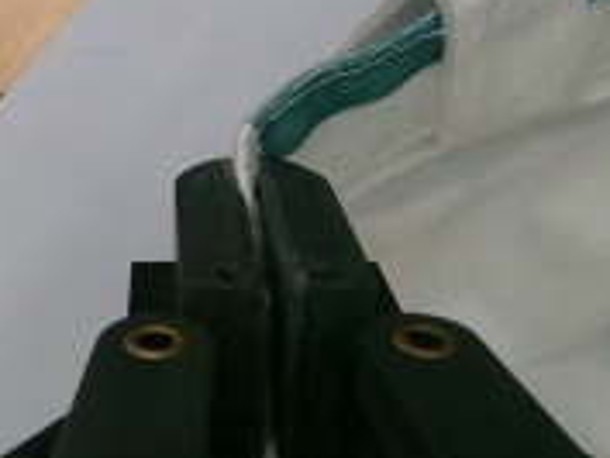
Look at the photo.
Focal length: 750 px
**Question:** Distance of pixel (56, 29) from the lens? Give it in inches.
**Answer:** approximately 14.5 inches

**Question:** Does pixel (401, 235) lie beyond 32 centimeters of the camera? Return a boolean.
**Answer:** false

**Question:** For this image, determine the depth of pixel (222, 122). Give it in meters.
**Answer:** approximately 0.309 meters

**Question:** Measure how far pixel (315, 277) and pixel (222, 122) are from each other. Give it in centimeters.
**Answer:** approximately 23.7 centimeters

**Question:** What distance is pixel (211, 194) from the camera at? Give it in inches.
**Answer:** approximately 4.1 inches

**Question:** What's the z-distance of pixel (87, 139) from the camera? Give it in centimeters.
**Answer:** approximately 31.0 centimeters

